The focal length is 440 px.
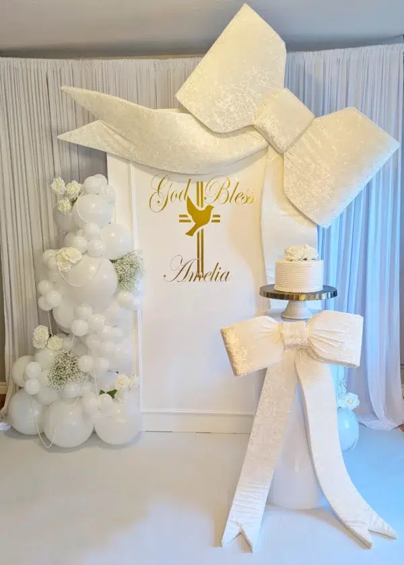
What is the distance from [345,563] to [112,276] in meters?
1.71

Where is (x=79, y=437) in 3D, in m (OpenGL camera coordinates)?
(-0.72, -0.91, -2.57)

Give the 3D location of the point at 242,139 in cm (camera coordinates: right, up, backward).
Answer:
(23, 81, -249)

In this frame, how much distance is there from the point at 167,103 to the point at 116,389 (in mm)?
1800

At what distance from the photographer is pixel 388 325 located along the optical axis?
2.81 metres

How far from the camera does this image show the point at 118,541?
186 cm

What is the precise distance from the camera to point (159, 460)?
2.47 m

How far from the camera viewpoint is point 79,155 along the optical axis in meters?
2.86

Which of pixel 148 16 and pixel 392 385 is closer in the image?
pixel 148 16

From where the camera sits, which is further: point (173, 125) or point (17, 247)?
point (17, 247)

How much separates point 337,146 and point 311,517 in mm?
1841

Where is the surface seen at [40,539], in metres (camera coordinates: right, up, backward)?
(-0.69, -1.09, -1.88)

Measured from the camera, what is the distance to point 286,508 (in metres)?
2.05

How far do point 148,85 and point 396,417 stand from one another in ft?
8.65

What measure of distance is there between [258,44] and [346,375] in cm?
206

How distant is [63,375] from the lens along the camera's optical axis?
2.53 metres

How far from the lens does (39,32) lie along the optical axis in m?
2.62

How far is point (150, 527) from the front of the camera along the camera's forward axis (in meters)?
1.93

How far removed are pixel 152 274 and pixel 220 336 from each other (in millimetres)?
565

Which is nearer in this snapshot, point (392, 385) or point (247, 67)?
point (247, 67)

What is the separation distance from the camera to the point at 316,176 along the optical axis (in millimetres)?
2416
